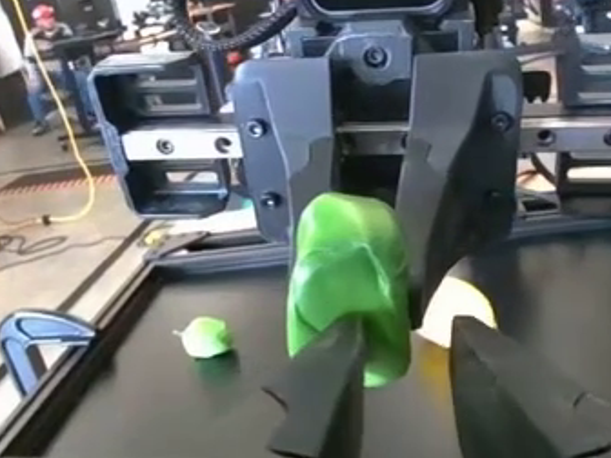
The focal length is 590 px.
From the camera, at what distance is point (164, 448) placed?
0.399m

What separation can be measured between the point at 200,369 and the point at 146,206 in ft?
0.943

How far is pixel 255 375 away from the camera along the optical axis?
45.2 centimetres

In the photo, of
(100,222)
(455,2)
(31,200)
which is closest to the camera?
(455,2)

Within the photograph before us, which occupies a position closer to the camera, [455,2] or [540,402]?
[540,402]

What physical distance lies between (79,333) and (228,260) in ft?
0.567

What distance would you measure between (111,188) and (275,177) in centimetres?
416.6

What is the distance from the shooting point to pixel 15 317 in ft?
1.751

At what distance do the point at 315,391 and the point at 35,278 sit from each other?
3238 mm

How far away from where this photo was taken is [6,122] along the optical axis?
4.955m

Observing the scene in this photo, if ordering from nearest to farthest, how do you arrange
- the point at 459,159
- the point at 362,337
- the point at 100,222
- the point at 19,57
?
the point at 362,337 < the point at 459,159 < the point at 100,222 < the point at 19,57

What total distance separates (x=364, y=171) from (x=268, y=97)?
40 millimetres

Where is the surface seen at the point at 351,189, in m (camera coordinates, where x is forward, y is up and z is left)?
(0.191, 0.013, -0.015)

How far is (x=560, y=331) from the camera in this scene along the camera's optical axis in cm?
42.0

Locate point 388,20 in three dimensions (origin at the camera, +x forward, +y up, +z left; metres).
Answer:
(0.185, 0.066, -0.026)

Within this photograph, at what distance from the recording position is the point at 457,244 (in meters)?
0.156

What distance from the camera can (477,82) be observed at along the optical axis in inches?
6.03

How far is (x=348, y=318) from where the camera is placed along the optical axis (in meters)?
0.102

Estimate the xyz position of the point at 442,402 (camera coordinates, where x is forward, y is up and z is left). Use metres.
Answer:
(0.379, -0.114, -0.091)

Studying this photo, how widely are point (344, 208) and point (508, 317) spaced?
0.382m

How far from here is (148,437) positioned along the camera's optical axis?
0.412 meters

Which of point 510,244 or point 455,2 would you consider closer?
point 455,2

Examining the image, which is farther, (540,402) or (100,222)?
(100,222)
